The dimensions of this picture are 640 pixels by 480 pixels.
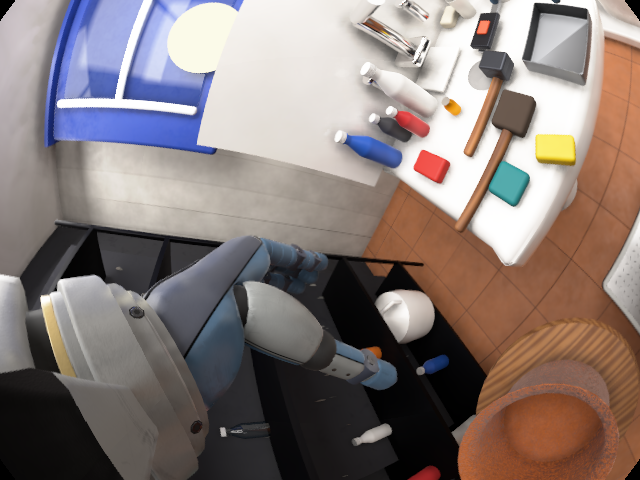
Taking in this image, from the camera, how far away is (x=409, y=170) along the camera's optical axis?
1.907ft

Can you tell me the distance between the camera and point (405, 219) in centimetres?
167.7

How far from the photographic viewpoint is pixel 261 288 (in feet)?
0.26

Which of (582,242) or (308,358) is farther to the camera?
(582,242)

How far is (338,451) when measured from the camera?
58.9 centimetres

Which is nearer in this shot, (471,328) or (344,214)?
(471,328)

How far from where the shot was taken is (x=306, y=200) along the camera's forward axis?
1613 millimetres

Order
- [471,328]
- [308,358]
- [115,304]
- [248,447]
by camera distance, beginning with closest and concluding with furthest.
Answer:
[115,304] → [308,358] → [248,447] → [471,328]

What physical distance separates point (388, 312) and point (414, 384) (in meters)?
0.38

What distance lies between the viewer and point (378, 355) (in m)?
0.81

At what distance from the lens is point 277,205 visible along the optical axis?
1.56 metres

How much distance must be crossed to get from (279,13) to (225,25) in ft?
1.77

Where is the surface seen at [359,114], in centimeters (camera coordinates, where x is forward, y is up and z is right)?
(56.2, 33.8, 10.6)

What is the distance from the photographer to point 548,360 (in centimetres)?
36.9

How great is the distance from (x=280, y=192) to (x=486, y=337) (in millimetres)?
1544

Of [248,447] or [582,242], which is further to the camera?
[582,242]

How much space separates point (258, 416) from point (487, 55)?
1199 mm

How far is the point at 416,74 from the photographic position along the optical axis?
524 mm

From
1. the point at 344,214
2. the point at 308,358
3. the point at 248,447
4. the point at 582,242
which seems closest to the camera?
the point at 308,358

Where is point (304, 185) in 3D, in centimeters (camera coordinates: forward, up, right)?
(154.1, 36.7, -10.4)

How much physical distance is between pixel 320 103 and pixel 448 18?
0.49 metres

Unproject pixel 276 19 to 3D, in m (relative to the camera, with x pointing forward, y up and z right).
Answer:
(0.357, 0.502, -0.099)

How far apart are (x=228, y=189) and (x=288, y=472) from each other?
1.45 meters
